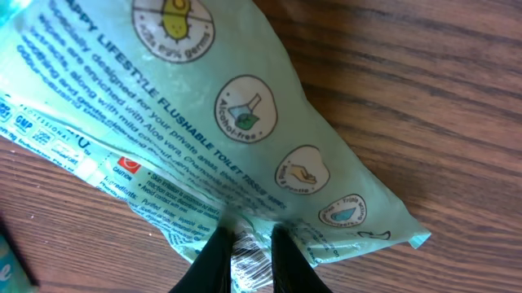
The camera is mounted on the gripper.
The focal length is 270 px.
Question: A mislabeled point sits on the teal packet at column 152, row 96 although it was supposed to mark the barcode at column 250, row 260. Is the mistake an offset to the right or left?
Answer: left

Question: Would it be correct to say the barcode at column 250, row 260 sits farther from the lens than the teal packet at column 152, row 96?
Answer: yes

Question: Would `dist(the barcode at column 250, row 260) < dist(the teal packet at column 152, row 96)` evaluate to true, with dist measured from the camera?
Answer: no

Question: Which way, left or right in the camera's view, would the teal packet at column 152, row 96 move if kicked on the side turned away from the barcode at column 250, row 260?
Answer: right

